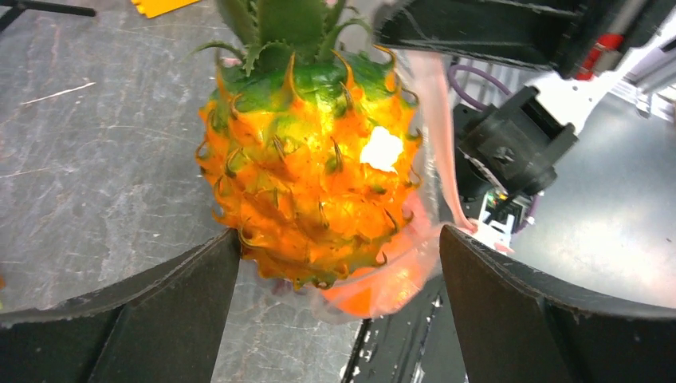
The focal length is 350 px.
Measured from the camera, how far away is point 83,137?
35.2 centimetres

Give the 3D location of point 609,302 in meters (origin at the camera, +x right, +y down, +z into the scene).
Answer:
(0.056, 0.023, 0.072)

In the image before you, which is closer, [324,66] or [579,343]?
[579,343]

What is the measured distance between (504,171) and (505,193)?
25mm

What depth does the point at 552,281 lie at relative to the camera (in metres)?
0.088

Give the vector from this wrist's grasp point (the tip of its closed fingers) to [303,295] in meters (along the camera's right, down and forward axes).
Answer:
(-0.039, 0.085, 0.198)

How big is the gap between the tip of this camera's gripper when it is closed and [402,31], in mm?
93

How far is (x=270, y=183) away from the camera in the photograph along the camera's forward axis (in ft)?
0.393

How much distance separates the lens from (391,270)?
20.8 cm

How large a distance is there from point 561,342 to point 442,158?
4.68 inches

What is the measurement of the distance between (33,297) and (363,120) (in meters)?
0.353

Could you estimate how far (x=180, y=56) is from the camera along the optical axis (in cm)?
40.2

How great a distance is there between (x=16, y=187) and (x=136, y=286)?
1.166 feet

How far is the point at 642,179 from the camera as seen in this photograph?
0.485 meters

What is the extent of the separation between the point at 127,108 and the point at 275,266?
330mm

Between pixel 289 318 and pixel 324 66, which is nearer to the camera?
pixel 324 66

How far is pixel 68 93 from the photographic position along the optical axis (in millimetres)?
362

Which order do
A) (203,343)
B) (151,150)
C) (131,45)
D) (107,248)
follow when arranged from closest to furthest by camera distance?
1. (203,343)
2. (107,248)
3. (151,150)
4. (131,45)

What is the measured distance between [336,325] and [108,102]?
338mm

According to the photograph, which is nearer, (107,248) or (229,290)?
(229,290)

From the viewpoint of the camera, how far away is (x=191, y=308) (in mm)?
100

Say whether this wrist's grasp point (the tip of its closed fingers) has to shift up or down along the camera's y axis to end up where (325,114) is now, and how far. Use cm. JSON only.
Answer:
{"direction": "up", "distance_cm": 4.5}

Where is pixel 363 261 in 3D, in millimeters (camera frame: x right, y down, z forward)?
(8, 29, 144)

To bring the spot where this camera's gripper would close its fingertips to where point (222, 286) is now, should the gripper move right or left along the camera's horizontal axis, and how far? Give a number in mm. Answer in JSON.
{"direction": "left", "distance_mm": 42}

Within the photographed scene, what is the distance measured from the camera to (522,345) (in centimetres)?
8.0

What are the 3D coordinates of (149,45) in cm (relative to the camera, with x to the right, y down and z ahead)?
(-22.7, -17.2, 39.9)

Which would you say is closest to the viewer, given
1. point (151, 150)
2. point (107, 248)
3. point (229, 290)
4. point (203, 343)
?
point (203, 343)
